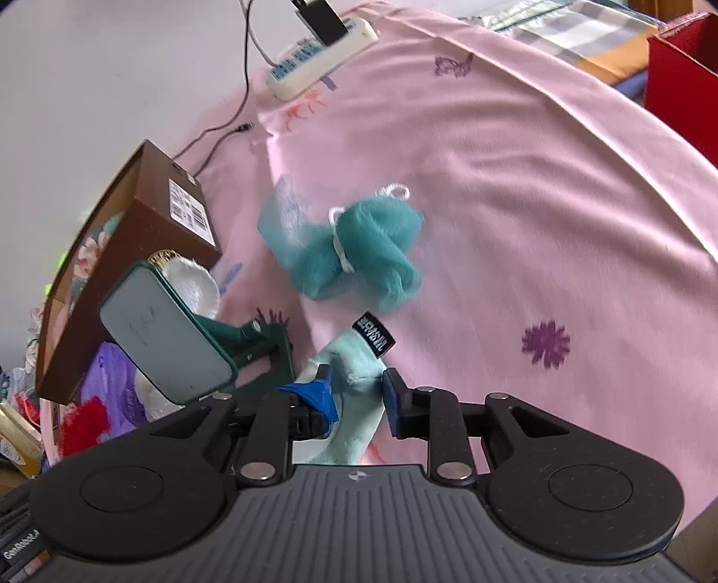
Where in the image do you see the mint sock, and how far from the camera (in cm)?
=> [355, 380], 12.7 cm
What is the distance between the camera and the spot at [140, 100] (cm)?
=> 45.4
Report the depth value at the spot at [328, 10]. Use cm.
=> 30.5
